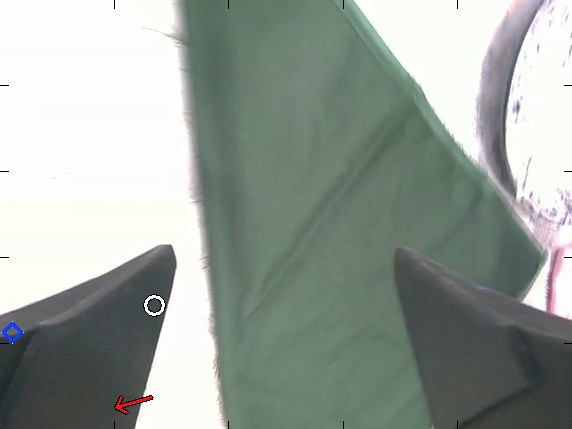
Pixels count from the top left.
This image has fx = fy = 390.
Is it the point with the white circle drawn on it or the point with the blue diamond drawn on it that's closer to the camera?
the point with the blue diamond drawn on it
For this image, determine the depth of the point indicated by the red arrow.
10.3 cm
